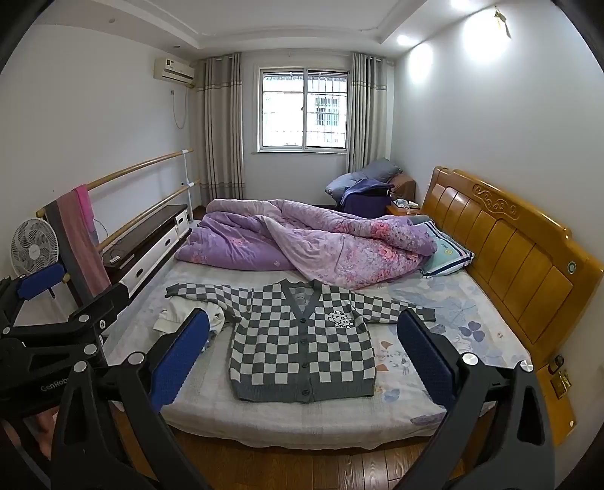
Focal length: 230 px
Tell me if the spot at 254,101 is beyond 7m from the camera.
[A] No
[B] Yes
[A] No
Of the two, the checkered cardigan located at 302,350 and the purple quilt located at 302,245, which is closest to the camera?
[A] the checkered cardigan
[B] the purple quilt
[A] the checkered cardigan
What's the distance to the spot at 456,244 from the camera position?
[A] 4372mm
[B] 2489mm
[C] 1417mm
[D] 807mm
[C] 1417mm
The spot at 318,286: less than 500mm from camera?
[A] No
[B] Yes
[A] No
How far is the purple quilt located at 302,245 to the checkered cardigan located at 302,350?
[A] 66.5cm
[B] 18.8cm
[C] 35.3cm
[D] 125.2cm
[A] 66.5cm
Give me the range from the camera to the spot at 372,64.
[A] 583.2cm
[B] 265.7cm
[B] 265.7cm
